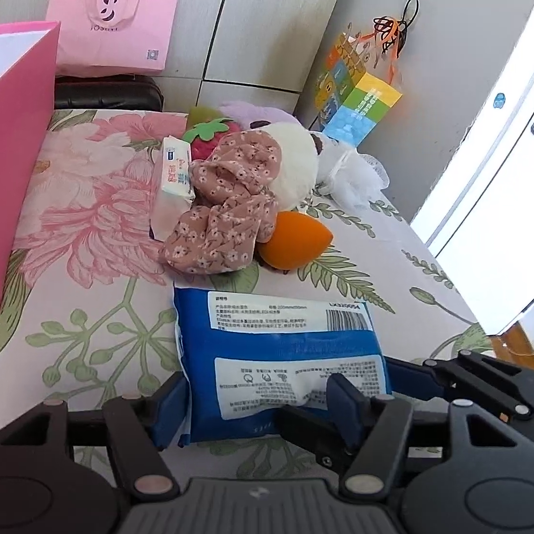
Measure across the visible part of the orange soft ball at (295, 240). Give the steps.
Real span ≈ 4.3 cm
Edges: (276, 270), (312, 217)
Span in the image = √((312 - 276)² + (270 - 217)²) = 64 px
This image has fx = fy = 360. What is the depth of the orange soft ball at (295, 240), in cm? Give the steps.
Depth = focal length · real span / span in the image = 360 · 4.3 / 64 = 24.2 cm
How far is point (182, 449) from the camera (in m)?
0.154
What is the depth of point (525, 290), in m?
1.109
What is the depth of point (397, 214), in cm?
38.0
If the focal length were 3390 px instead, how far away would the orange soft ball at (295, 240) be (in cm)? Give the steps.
Depth = focal length · real span / span in the image = 3390 · 4.3 / 64 = 227.8 cm
